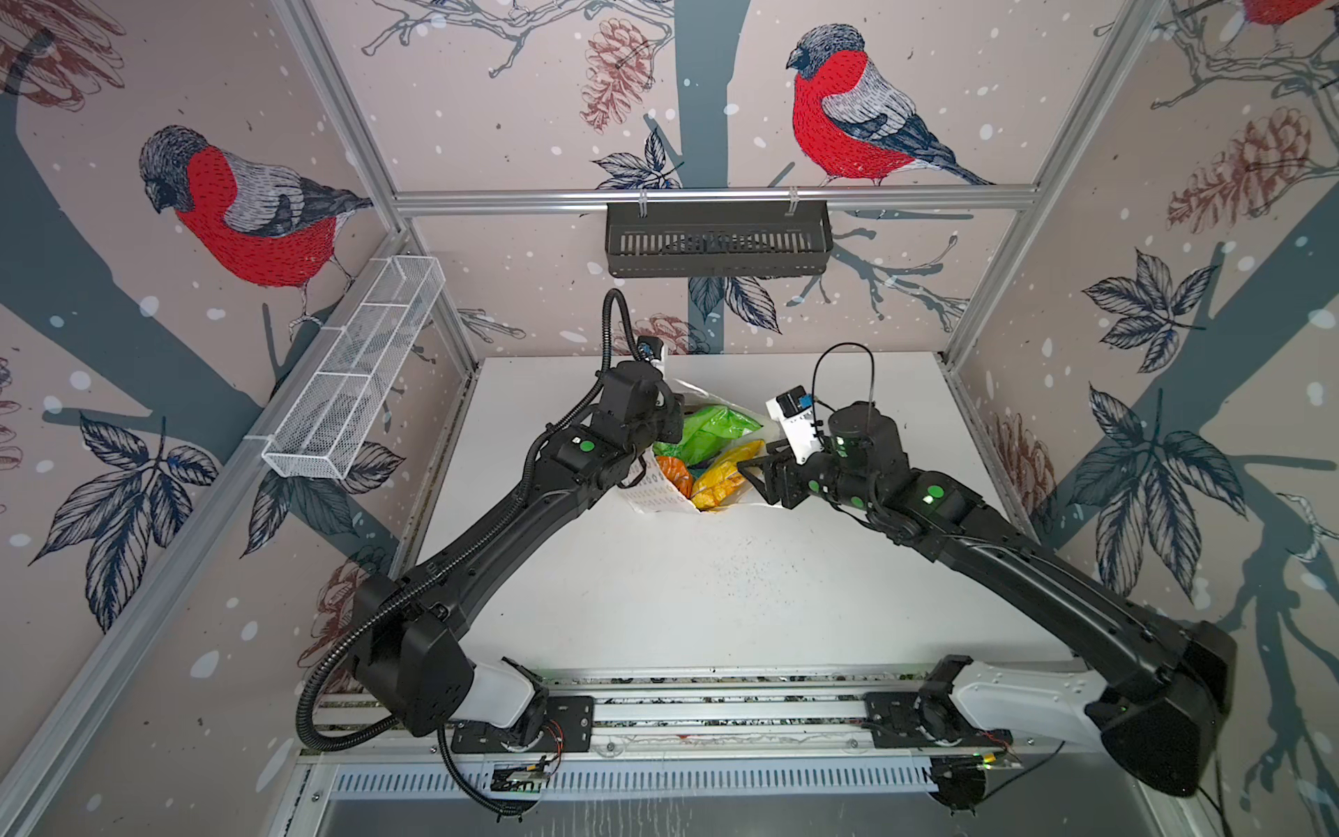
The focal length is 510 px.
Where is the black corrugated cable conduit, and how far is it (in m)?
(450, 569), 0.434 m
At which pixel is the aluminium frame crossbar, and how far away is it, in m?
(789, 201), 0.915 m
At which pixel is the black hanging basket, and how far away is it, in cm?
(641, 243), 95.0 cm
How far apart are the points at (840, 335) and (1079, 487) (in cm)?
55.8
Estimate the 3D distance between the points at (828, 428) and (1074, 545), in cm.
66.8
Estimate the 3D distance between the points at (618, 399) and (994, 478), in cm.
87.2
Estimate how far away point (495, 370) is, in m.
1.24
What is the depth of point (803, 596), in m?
0.87
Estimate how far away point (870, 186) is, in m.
0.95
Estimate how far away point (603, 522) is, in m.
0.95
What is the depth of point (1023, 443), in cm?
101.0
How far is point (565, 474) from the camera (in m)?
0.53
